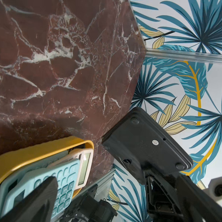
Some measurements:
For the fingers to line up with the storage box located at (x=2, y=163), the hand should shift 18.4 cm left.
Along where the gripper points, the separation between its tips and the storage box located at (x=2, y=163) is 8.1 cm.
